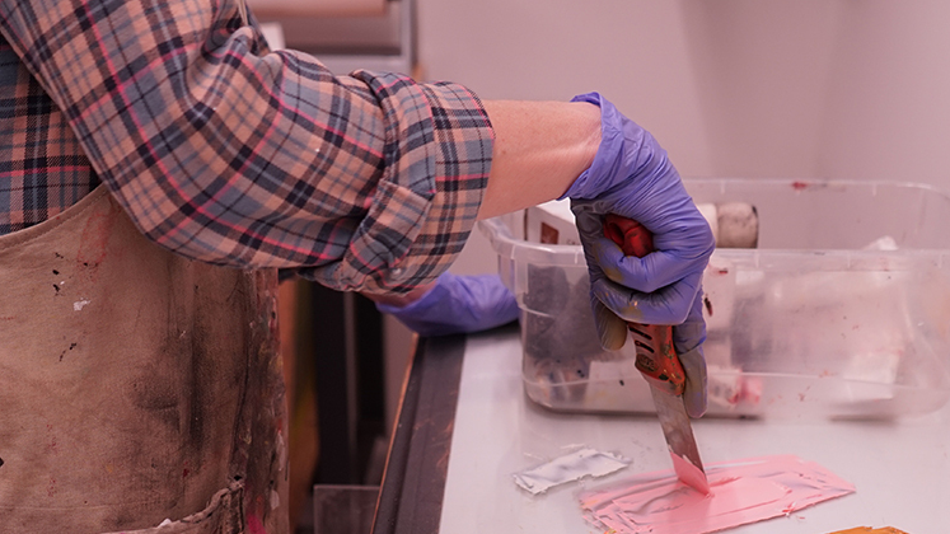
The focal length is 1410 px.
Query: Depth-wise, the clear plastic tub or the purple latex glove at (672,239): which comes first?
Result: the purple latex glove
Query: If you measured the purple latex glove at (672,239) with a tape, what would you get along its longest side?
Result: 19.9 centimetres
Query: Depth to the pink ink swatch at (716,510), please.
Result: 87.2 centimetres
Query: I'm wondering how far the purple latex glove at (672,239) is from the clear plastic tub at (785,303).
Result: 18.4 centimetres
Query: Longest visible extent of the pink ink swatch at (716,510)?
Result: 16.1 centimetres
